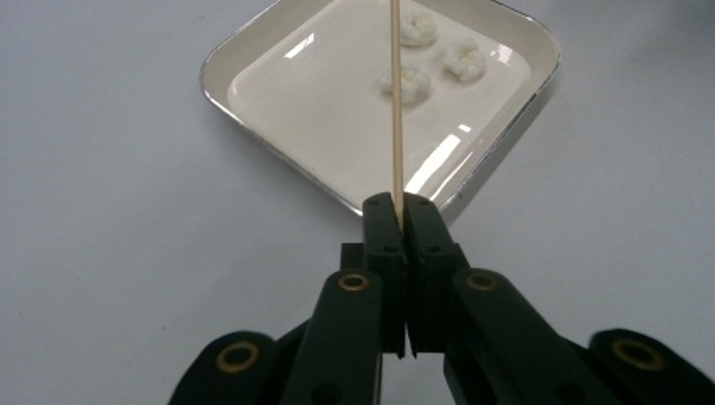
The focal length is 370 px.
What distance separates the tray @ (279, 93) from the camera, in inches?
8.1
Distance, the spot at pixel (322, 68) to the tray @ (279, 93), in inches?
1.2
From where this photo was taken, how far away is the spot at pixel (274, 53), in inches?
8.6
Estimate how far from the lens the spot at pixel (322, 68) is. [inches]
8.3
The spot at pixel (331, 36) and the spot at pixel (395, 333): which one is nearer to the camera?
spot at pixel (395, 333)
What distance is the spot at pixel (530, 34) from the camera at, in inches?
7.9
